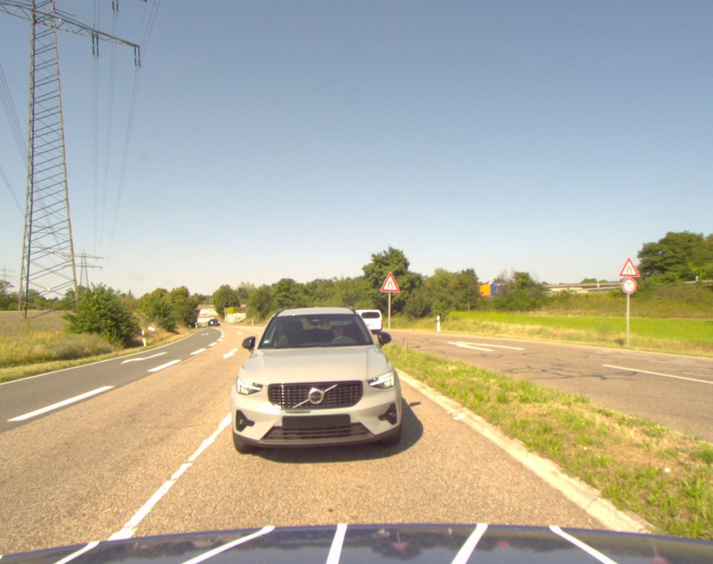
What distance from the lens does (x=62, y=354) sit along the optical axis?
1746 cm

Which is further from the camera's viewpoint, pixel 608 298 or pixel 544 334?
pixel 608 298

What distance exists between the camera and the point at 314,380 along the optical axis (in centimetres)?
405

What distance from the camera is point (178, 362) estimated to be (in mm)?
15419

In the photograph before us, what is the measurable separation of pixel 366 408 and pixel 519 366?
29.6 feet

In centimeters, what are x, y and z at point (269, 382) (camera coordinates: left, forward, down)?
(89, 409, 102)

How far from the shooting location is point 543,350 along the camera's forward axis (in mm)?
15642

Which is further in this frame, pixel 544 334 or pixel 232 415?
pixel 544 334

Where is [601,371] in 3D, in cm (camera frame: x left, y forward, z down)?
(-617, 1053, 227)

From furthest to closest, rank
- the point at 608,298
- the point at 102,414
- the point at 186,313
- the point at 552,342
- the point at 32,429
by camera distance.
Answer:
1. the point at 186,313
2. the point at 608,298
3. the point at 552,342
4. the point at 102,414
5. the point at 32,429

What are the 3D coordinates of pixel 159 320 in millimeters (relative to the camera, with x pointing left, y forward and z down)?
(23018, 47217, 4521)

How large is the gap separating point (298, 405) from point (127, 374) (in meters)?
11.2

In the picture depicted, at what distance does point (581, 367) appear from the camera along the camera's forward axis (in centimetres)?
1125

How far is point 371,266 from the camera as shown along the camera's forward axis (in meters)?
47.7

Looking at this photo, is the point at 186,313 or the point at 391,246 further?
the point at 186,313

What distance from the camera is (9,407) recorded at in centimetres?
799

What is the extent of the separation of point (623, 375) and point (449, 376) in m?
4.05

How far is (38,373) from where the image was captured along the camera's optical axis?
1250cm

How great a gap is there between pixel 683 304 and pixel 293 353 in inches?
2193

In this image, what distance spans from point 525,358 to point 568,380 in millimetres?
4147

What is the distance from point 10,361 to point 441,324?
29315 millimetres

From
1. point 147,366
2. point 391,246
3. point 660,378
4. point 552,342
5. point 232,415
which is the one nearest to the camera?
point 232,415

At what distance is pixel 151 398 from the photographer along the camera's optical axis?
8563 mm
